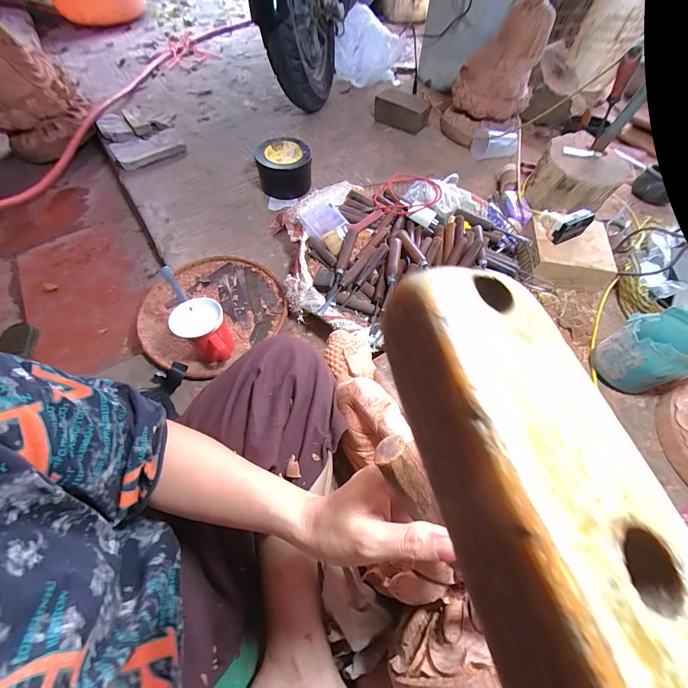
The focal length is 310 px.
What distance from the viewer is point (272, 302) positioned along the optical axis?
685mm

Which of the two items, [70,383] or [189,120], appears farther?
[189,120]

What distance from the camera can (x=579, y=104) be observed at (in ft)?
3.554

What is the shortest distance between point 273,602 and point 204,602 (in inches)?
2.93

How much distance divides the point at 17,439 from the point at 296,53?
135.8 cm

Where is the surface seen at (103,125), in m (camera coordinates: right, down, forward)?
(-0.876, -0.796, 1.130)

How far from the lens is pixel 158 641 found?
0.238m

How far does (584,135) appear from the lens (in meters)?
0.828

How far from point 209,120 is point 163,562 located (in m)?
1.527

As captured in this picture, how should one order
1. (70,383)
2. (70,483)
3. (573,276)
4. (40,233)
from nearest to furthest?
(70,483) < (70,383) < (573,276) < (40,233)

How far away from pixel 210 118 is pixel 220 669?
162.0cm

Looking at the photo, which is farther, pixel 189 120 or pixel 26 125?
pixel 189 120

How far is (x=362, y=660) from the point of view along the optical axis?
34.8cm

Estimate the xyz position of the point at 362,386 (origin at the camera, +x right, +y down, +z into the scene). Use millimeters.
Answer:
(22, 49, 357)

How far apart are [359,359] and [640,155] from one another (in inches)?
53.62

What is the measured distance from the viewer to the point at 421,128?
114.0 cm

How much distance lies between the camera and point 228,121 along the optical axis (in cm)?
123.9

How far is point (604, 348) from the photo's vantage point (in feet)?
1.865

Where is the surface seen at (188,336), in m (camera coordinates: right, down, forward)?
(-0.259, -0.013, 0.516)

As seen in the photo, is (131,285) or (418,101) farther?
(418,101)

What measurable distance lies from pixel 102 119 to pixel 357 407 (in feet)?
4.979

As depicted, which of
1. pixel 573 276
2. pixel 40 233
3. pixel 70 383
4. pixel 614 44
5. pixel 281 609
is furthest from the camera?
pixel 614 44

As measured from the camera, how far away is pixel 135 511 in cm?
28.9
